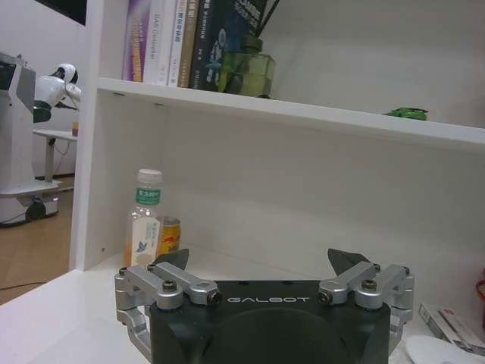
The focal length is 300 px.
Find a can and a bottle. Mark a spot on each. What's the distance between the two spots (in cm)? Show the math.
Can: at (169, 243), depth ≈ 59.9 cm
Bottle: at (145, 216), depth ≈ 50.8 cm
Gap across the image ≈ 6.5 cm
Depth gap = 59.9 − 50.8 = 9.1 cm
Straight-line distance = √(gap across the image² + depth gap²) = √(6.5² + 9.1²) = 11.2 cm
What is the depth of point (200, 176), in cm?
71.6
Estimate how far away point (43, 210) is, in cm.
264.9
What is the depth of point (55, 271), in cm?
187.5
